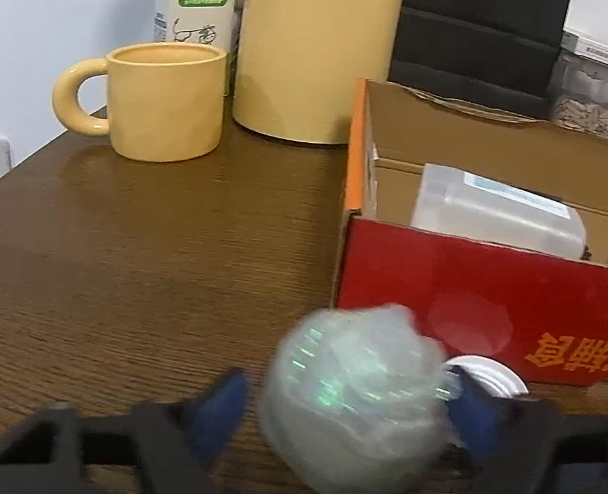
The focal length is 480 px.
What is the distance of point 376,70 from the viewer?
396 millimetres

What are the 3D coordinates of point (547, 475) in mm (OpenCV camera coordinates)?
(40, 38, 66)

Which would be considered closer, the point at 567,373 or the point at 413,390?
the point at 413,390

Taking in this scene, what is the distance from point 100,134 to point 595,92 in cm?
51.1

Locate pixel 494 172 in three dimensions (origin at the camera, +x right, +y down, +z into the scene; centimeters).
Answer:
(15.8, -6.3, 37.8)

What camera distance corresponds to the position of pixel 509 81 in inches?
18.97

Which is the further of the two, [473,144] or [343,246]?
[473,144]

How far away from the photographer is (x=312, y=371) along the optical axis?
0.13 m

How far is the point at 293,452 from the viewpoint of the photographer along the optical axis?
12.4cm

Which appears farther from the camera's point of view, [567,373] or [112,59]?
[112,59]

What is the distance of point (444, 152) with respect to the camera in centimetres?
37.5

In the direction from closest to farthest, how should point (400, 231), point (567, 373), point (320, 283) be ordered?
point (400, 231), point (567, 373), point (320, 283)

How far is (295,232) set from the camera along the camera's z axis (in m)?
0.29

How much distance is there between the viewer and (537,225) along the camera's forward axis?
0.20 metres

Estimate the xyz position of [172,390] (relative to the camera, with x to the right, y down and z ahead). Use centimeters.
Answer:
(-5.3, 5.6, 18.1)

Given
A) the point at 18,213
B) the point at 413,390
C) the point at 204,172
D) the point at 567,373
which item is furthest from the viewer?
the point at 204,172

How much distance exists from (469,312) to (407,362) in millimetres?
60

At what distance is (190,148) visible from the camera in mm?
357

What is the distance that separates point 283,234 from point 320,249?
0.084ft

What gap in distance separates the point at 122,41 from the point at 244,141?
0.38 meters

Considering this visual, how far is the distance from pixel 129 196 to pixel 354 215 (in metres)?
0.19

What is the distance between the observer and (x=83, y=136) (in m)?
0.38

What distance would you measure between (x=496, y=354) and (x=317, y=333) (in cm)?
9.5
